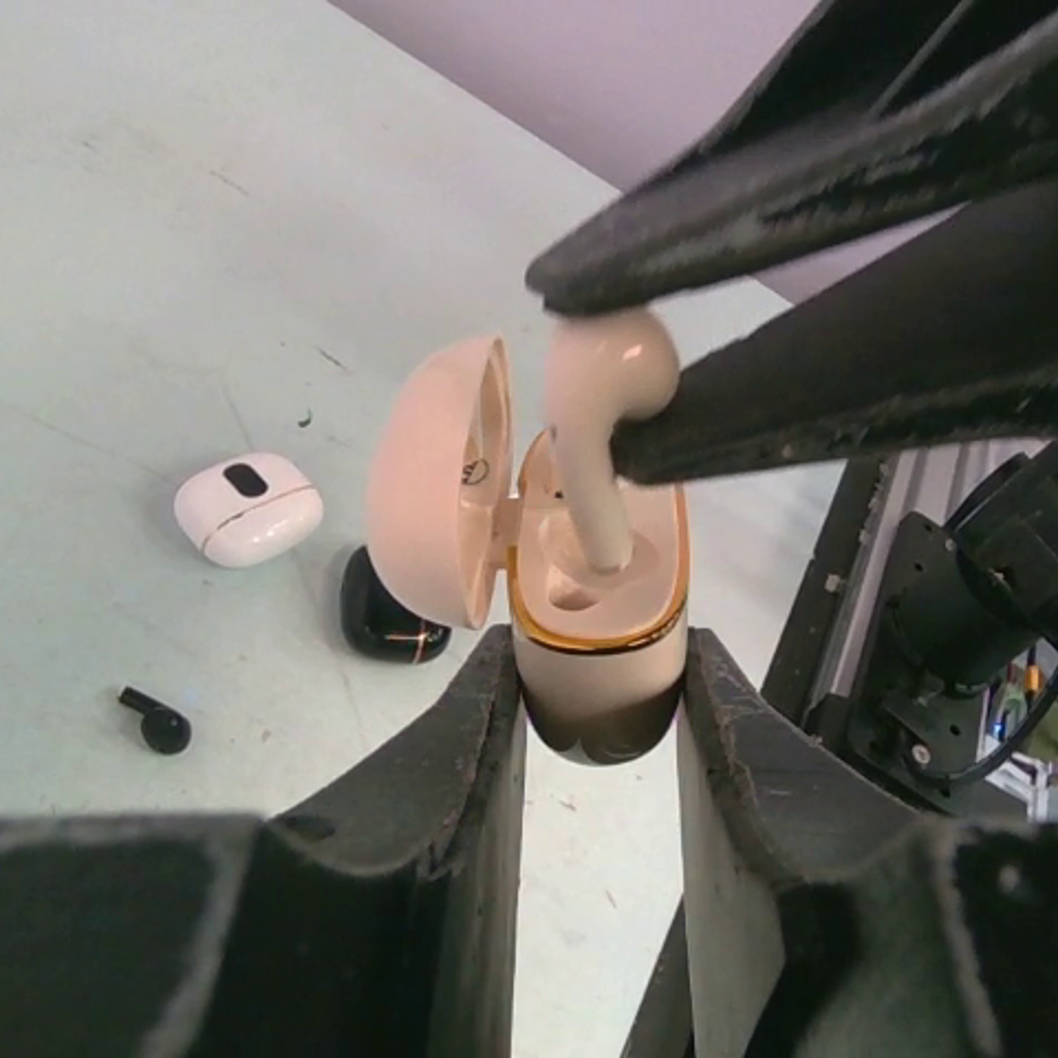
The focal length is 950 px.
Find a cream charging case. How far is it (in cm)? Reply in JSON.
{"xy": [459, 530], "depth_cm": 10.8}
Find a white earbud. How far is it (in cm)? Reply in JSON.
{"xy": [609, 373], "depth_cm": 9.8}
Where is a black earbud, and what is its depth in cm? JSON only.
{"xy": [162, 721], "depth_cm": 32.4}
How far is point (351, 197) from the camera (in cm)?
56.5
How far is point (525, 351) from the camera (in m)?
0.545
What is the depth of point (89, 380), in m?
0.407
